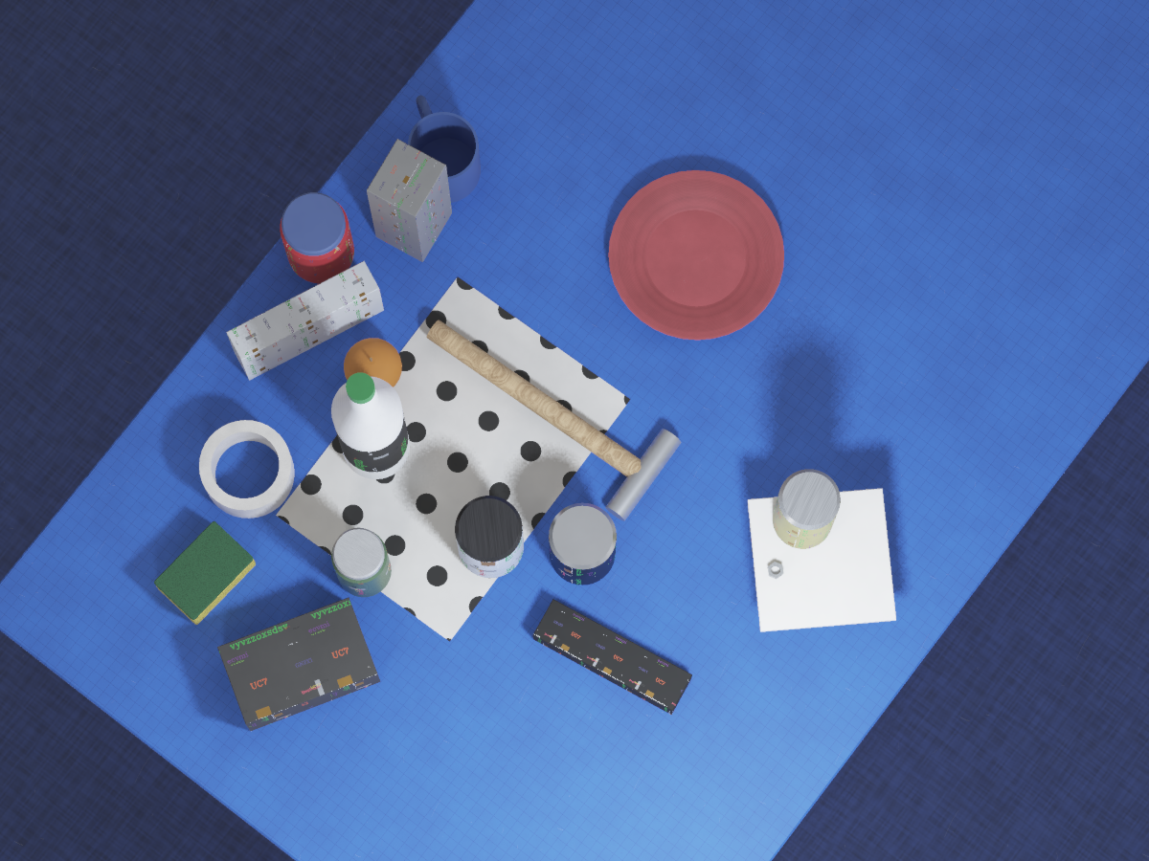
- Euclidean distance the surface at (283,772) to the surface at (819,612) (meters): 0.62
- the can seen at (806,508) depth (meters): 3.69
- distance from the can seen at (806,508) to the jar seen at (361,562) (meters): 0.49
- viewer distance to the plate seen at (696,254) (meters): 3.97
